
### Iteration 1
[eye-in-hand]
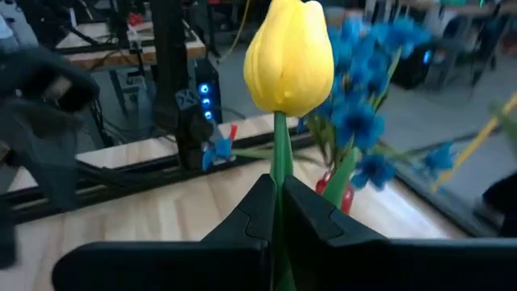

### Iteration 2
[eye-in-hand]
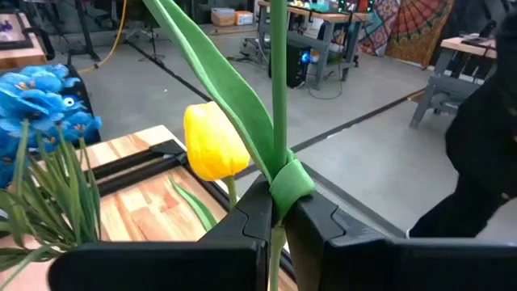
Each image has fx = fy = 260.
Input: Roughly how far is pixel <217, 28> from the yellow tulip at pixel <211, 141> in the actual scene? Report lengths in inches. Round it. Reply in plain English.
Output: That's roughly 217 inches.
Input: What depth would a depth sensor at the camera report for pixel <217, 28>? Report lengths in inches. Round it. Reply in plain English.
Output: Its depth is about 202 inches.
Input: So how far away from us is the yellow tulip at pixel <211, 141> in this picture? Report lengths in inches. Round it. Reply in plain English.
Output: Depth: 5 inches.
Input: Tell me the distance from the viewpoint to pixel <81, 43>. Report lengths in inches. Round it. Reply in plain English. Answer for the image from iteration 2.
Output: Pixel <81, 43> sits about 144 inches away.
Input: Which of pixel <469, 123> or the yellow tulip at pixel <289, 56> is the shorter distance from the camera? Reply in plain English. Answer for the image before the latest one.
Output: The yellow tulip at pixel <289, 56>, by the look of it.
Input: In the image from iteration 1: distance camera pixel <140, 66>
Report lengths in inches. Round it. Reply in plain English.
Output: The camera is 53 inches from pixel <140, 66>.
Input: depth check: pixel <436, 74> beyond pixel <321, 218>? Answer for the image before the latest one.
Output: Yes
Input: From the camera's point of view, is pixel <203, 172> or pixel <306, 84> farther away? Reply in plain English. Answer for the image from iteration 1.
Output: Pixel <203, 172> sits farther back.
